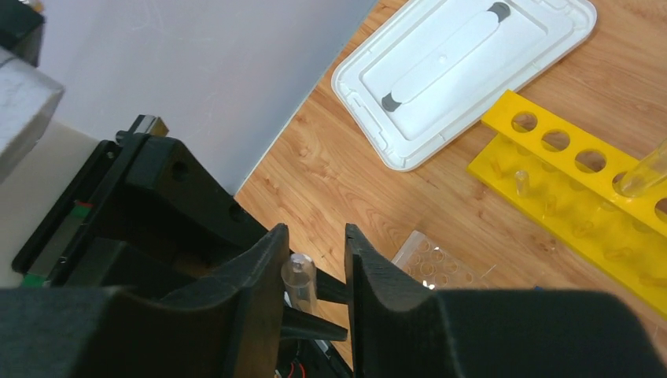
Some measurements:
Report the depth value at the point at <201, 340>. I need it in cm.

Approximately 5.1 cm.

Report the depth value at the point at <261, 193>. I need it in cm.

Approximately 58.5 cm.

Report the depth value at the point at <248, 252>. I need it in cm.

Approximately 10.5 cm.

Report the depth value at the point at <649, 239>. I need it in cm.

Approximately 31.2 cm.

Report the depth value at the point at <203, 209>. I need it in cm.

Approximately 13.0 cm.

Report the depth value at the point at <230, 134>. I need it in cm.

Approximately 59.8 cm.

